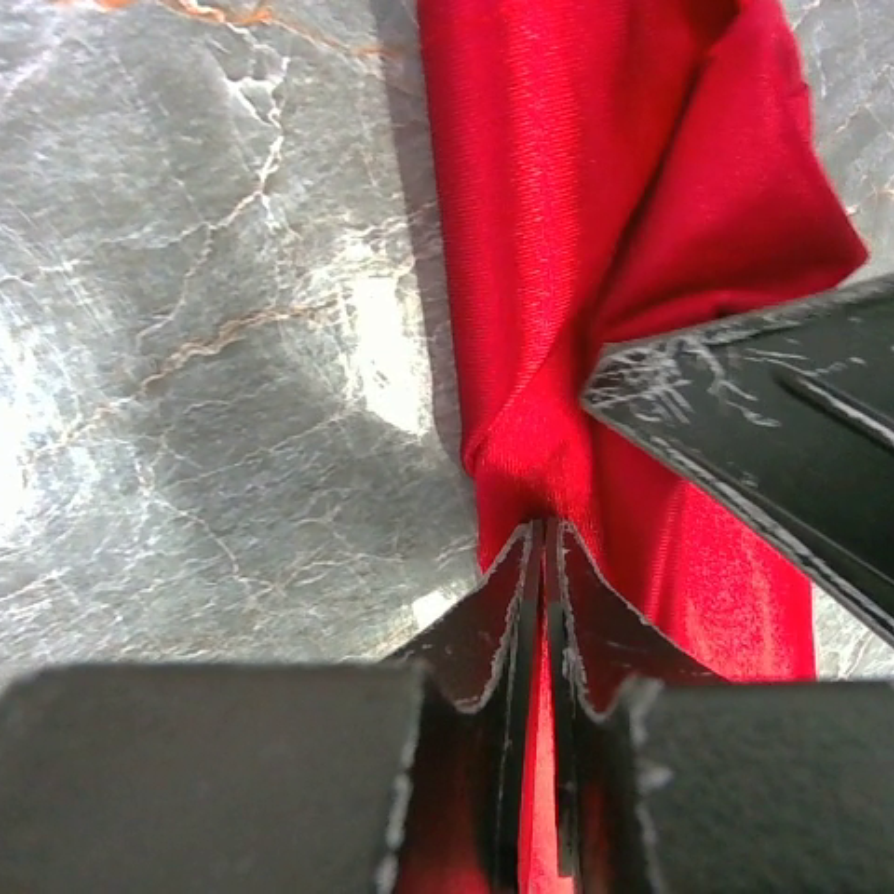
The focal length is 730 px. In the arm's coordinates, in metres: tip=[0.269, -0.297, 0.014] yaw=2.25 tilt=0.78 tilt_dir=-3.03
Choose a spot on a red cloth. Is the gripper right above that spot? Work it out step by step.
Red cloth: at (634, 187)
Where the gripper would land: (529, 531)
Gap right in the image ≈ 0.020 m
Gap up in the image ≈ 0.070 m
Image right, in the arm's axes = (cos(yaw), sin(yaw)) = (cos(2.25), sin(2.25)) = (-0.628, 0.778)
Image up, in the arm's axes = (-sin(yaw), cos(yaw)) = (-0.778, -0.628)
Move = gap right * image right + gap up * image up = 0.020 * (-0.628, 0.778) + 0.070 * (-0.778, -0.628) = (-0.067, -0.028) m
Target = tip + move = (0.269, -0.297) + (-0.067, -0.028) = (0.202, -0.325) m
Distance to move = sqrt((-0.067)^2 + (-0.028)^2) = 0.073 m
Lined up (within 0.02 m)? 0.073 >= 0.02, so no
